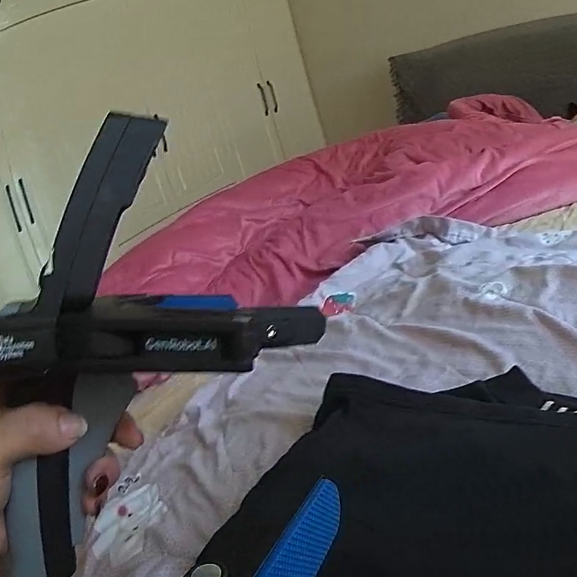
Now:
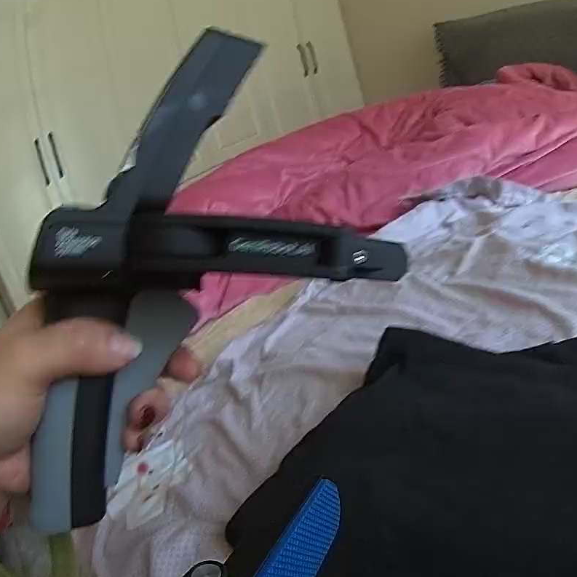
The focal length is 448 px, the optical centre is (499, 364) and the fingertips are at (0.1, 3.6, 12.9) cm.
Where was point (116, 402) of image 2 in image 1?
[73, 473]
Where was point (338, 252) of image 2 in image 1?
[239, 345]
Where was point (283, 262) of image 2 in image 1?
[192, 358]
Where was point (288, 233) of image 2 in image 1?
[192, 332]
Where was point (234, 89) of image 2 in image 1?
[142, 176]
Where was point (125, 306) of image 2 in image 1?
[70, 388]
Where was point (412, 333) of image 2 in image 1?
[355, 378]
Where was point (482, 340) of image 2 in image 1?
[420, 381]
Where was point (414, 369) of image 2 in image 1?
[356, 412]
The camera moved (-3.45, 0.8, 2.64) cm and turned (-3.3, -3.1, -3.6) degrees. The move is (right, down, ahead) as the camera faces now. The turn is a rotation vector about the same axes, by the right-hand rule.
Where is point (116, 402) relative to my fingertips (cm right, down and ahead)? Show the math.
Match in image 1: (73, 473)
Lens distortion: too large to triangulate
Depth by eye ≈ 13.2 cm
Right of the camera ≈ -15.6 cm
Down from the camera ≈ 1.5 cm
Offset = (right, down, depth) - fingertips = (-15.6, 1.5, 13.2) - (0.1, 3.6, 12.9) = (-15.7, -2.1, 0.3) cm
Is that point where the fingertips would close? no
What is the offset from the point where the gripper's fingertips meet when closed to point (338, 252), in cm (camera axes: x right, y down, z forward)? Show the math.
Match in image 1: (239, 345)
Lens distortion: too large to triangulate
Depth by eye ≈ 13.9 cm
Right of the camera ≈ -5.3 cm
Down from the camera ≈ -3.7 cm
Offset = (right, down, depth) - fingertips = (-5.3, -3.7, 13.9) - (0.1, 3.6, 12.9) = (-5.4, -7.3, 1.0) cm
Is that point where the fingertips would close? no
